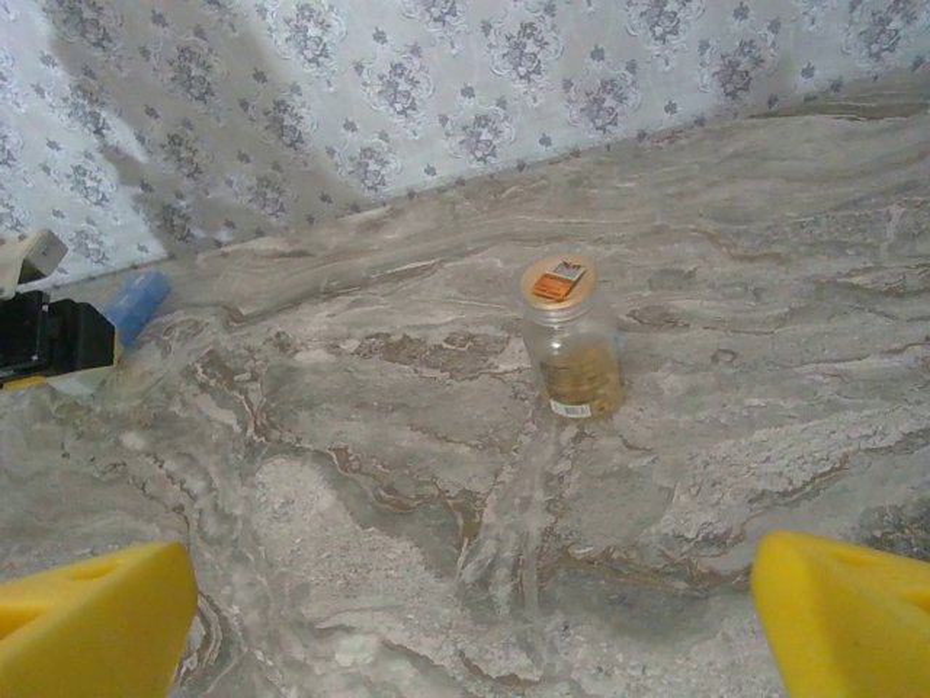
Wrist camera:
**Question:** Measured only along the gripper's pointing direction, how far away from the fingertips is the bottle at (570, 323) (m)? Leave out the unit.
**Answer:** 0.186

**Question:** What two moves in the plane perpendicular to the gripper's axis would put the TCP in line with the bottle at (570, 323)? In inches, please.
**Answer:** right: 2.0, down: 1.4

